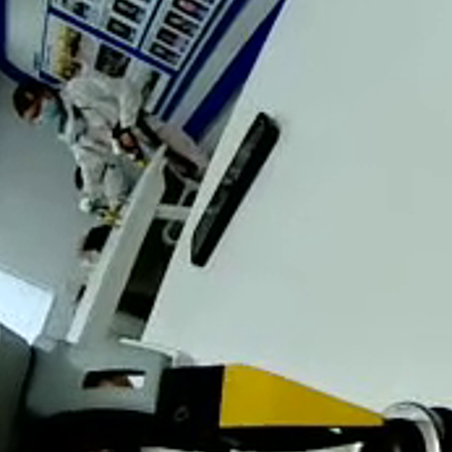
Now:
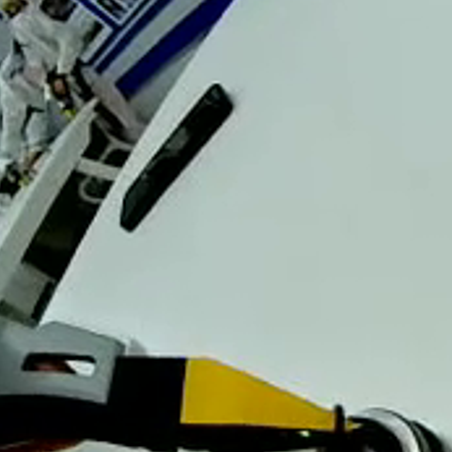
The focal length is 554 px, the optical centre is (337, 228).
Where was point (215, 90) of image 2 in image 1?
[261, 118]
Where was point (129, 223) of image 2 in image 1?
[199, 258]
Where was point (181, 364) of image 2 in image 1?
[220, 371]
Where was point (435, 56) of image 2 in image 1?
[444, 45]
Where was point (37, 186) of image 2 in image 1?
[122, 238]
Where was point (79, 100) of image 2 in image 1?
[148, 149]
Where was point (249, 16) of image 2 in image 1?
[287, 39]
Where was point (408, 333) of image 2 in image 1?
[438, 319]
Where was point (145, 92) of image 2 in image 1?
[212, 131]
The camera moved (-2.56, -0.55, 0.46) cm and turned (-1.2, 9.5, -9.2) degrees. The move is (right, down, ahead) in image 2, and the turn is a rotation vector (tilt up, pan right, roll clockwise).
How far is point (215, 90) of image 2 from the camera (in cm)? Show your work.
Same point in image 1: (261, 118)
Lens distortion: too large to triangulate
Depth by eye ≈ 49.2 cm
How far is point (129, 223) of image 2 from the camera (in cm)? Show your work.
Same point in image 1: (199, 258)
Lens distortion: too large to triangulate
Depth by eye ≈ 48.3 cm
